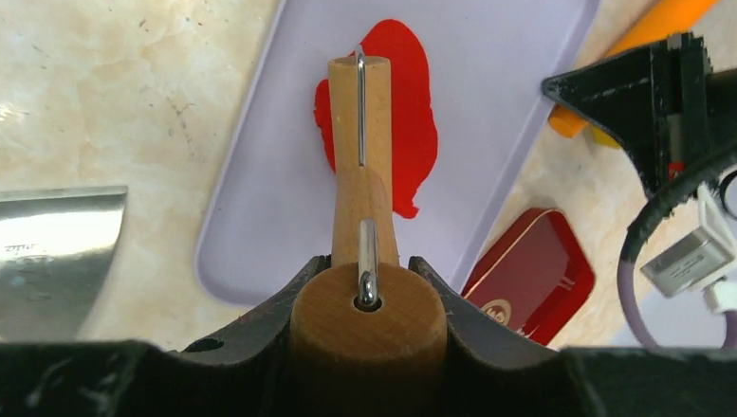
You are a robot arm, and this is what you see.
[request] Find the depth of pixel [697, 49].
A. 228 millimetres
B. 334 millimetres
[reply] A.
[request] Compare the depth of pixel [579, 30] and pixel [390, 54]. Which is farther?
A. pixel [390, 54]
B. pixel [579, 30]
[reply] B.
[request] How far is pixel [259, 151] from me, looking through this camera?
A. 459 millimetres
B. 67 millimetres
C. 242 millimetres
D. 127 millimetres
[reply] C.
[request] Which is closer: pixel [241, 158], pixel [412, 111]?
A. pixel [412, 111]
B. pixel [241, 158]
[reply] B.
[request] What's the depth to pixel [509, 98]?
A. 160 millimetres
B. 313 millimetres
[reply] B.
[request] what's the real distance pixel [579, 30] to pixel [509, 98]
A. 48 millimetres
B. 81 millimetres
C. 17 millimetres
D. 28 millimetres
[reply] B.
